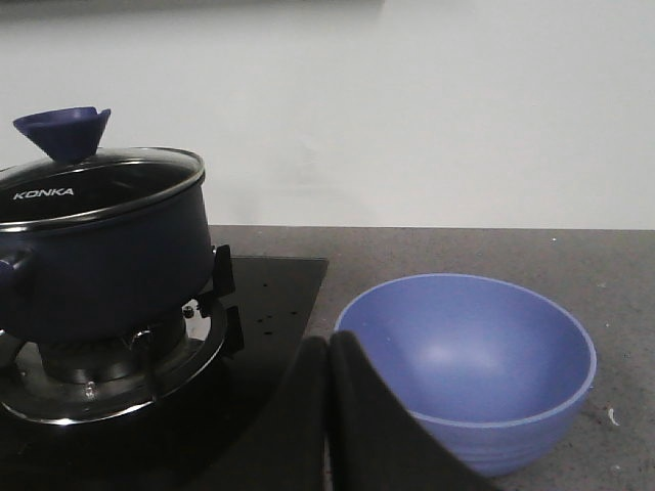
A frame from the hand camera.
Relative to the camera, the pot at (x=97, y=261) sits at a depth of 31 centimetres.
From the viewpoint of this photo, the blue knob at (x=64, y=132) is 34 centimetres away.
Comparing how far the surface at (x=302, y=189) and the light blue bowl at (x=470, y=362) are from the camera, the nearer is the light blue bowl at (x=470, y=362).
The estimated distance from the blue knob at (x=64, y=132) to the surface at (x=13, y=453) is 21 centimetres.
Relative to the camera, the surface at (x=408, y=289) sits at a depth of 37 centimetres.
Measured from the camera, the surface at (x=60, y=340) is 33 centimetres away.
